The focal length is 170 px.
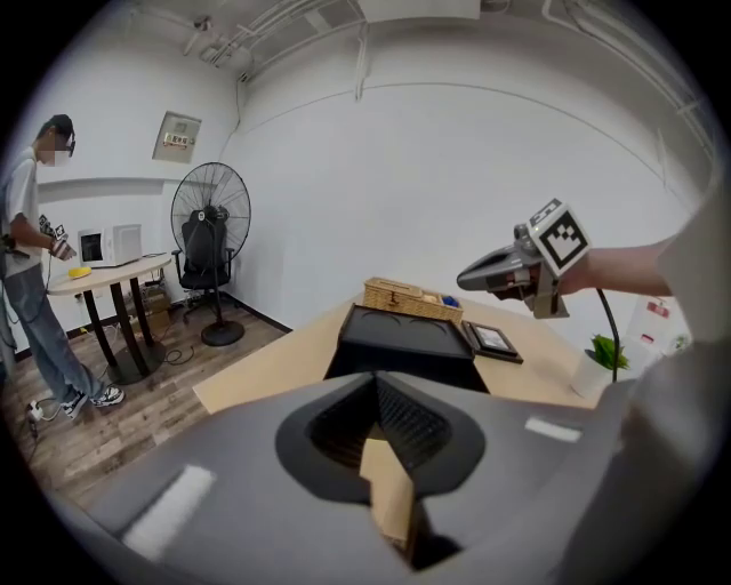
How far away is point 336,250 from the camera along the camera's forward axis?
1.160m

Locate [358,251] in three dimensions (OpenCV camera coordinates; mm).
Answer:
(-65, -259, 1100)

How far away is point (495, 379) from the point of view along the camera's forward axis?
0.986 ft

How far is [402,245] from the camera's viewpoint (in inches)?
38.69

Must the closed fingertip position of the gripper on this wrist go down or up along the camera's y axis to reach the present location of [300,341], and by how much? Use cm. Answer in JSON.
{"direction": "down", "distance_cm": 5.2}

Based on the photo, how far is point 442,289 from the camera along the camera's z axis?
3.108 ft

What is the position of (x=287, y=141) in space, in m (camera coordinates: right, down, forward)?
(-0.696, -1.300, 1.118)

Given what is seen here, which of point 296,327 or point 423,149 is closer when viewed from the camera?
point 423,149

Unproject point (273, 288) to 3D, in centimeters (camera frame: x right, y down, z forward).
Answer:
(-88.7, -2.9, 149.7)

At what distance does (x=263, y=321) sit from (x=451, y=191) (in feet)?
6.540

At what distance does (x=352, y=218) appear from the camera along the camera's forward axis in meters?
1.066

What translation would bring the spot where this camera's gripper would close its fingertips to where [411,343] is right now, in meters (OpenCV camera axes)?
(0.069, 0.037, 0.179)

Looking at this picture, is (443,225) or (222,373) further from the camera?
(443,225)

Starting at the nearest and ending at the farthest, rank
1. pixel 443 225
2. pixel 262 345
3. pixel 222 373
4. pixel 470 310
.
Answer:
pixel 222 373 < pixel 470 310 < pixel 443 225 < pixel 262 345

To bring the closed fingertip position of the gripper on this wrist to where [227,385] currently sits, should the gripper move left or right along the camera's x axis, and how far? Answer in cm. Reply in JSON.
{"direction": "left", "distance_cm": 21.8}

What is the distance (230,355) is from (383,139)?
1.899m

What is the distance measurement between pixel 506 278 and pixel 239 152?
2544 mm

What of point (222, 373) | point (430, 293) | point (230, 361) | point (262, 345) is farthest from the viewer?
point (262, 345)

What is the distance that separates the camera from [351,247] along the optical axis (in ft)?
3.650

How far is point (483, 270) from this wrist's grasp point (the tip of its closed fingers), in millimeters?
217

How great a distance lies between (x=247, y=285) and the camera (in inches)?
65.46

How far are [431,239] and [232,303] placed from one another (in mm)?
2313

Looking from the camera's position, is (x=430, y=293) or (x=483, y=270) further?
(x=430, y=293)

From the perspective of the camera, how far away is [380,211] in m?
0.987

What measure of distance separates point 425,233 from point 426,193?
0.230 m

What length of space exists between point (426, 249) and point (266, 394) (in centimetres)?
95.6

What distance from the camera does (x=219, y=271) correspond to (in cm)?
154.5
